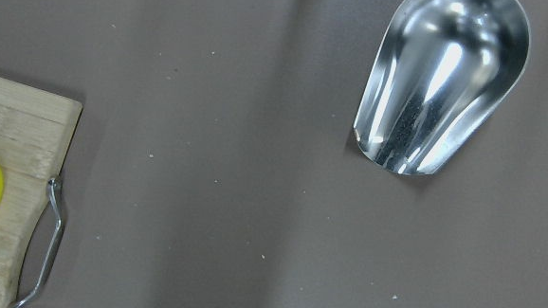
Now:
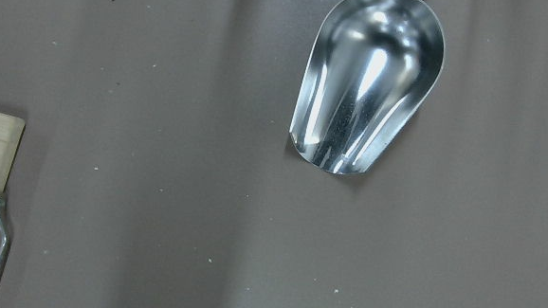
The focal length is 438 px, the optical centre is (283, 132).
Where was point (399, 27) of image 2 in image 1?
[477, 18]
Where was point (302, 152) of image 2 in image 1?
[366, 150]
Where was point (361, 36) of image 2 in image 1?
[435, 28]
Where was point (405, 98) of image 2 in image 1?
[480, 96]
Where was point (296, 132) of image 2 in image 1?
[360, 128]
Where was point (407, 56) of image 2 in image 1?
[484, 51]
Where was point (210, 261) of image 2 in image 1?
[262, 257]
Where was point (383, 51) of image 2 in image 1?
[458, 45]
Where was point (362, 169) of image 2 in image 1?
[430, 170]
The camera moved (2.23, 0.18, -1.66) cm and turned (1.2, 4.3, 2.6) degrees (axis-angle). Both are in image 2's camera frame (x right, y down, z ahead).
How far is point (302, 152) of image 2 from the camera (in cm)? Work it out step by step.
In image 1: (366, 150)
Lens distortion: small
Without the rotation = (366, 150) rotated by (-1.2, -4.3, -2.6) degrees = (333, 156)
Disparity in x = 333 - 302 = 31 px
Pixels from centre = 333 - 283 = 50 px
Depth = (focal length * move right - pixels from centre * move ahead) / disparity = (438 * 2.23 - 50 * (-1.66)) / 31 = (976.74 - (-83)) / 31 = 1059.74 / 31 = 34.2 cm
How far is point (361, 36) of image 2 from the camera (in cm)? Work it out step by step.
In image 1: (435, 28)
Lens distortion: small
Without the rotation = (435, 28) rotated by (-1.2, -4.3, -2.6) degrees = (394, 34)
Disparity in x = 394 - 361 = 33 px
Pixels from centre = 394 - 283 = 111 px
Depth = (focal length * move right - pixels from centre * move ahead) / disparity = (438 * 2.23 - 111 * (-1.66)) / 33 = (976.74 - (-184.26)) / 33 = 1161 / 33 = 35.2 cm
